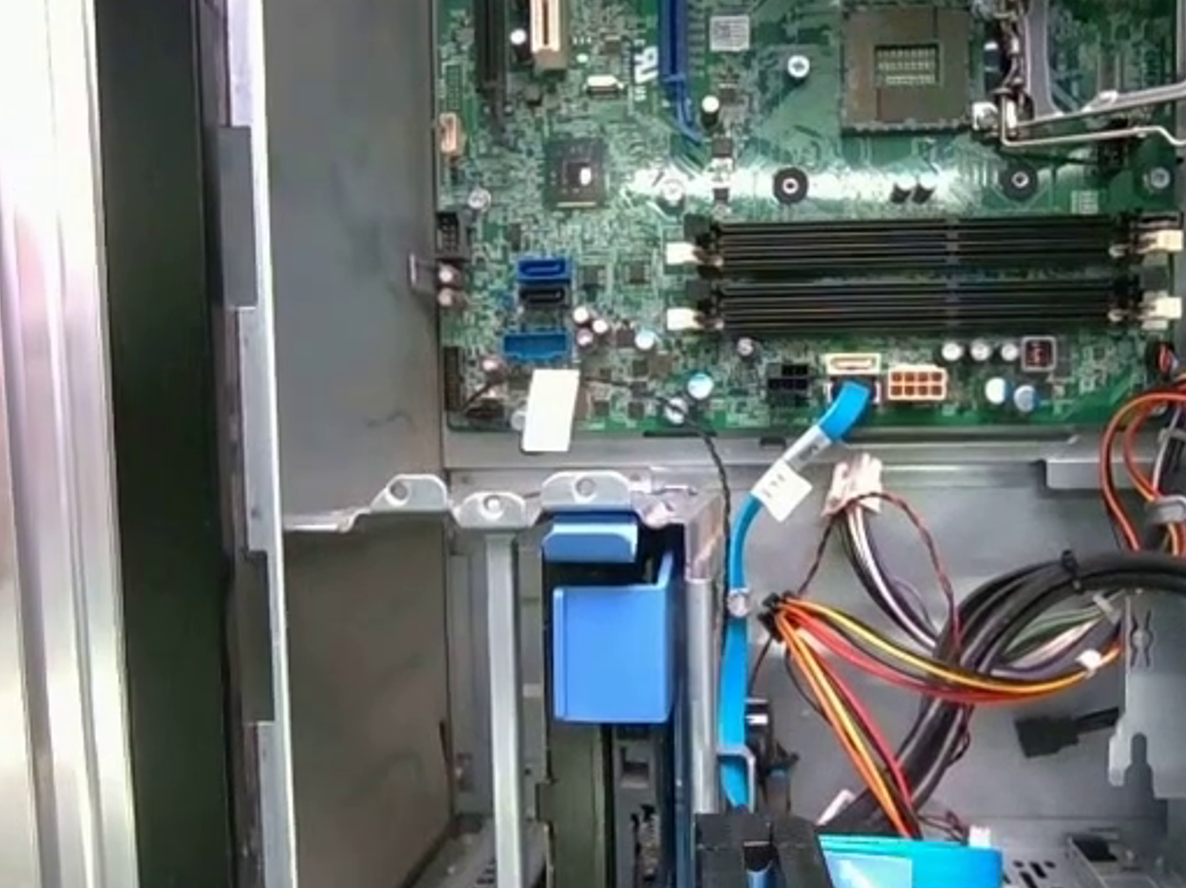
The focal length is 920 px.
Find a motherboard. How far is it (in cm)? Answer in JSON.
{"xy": [736, 191], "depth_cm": 31.0}
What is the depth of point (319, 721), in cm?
23.1
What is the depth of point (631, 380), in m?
0.32
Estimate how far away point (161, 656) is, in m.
0.17
